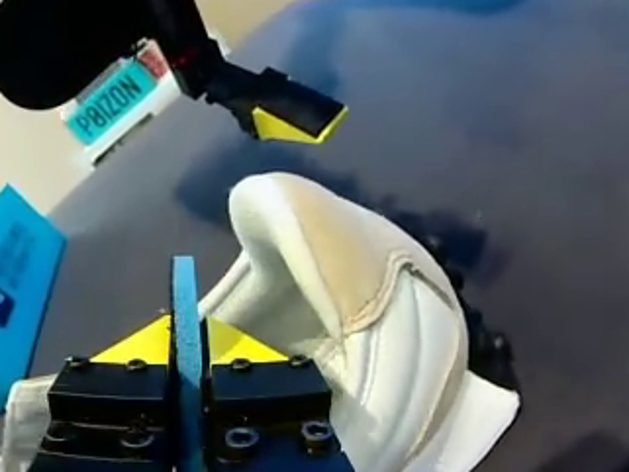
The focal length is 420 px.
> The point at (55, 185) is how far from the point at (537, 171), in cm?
257.8 cm.
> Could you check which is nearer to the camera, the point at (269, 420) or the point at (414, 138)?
The point at (269, 420).
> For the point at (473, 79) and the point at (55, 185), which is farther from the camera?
The point at (55, 185).
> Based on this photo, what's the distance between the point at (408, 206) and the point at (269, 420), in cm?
18.4 cm.
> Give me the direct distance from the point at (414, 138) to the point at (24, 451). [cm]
28.2 cm.
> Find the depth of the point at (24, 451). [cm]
10.3 cm.
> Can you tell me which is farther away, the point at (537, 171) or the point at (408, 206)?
The point at (408, 206).
